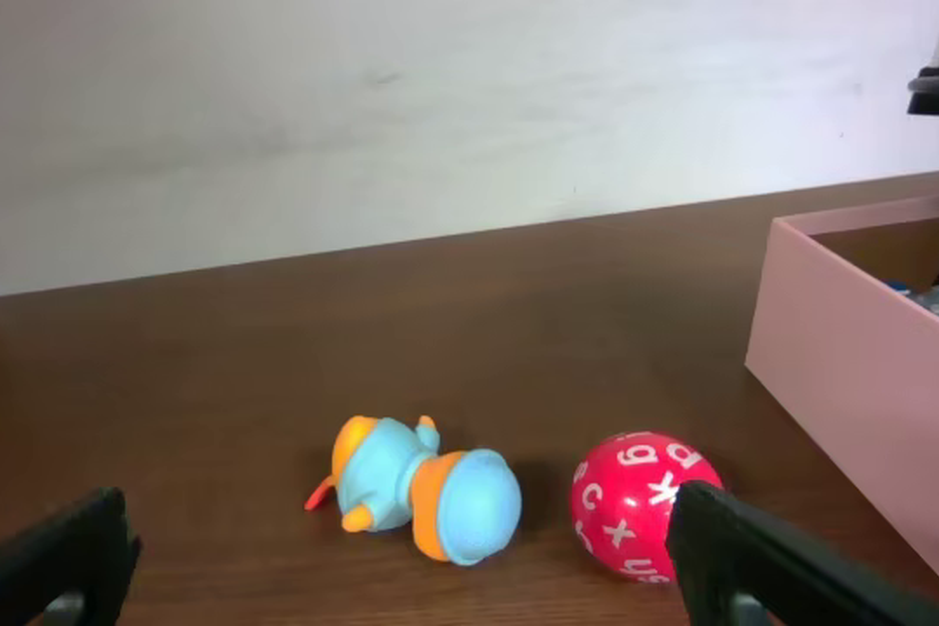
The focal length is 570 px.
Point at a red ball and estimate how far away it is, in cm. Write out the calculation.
Location: (632, 475)
Edges: (604, 565), (669, 436)
Apparent span = √((669 - 604)² + (565 - 436)²) = 144 px
Physical span ≈ 6.3 cm
Depth = focal length · physical span / apparent span = 570 · 6.3 / 144 = 24.9 cm
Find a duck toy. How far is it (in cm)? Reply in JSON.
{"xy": [452, 492], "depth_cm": 25.5}
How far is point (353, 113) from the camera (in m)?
0.56
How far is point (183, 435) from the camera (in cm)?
39.2
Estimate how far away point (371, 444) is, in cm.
28.7
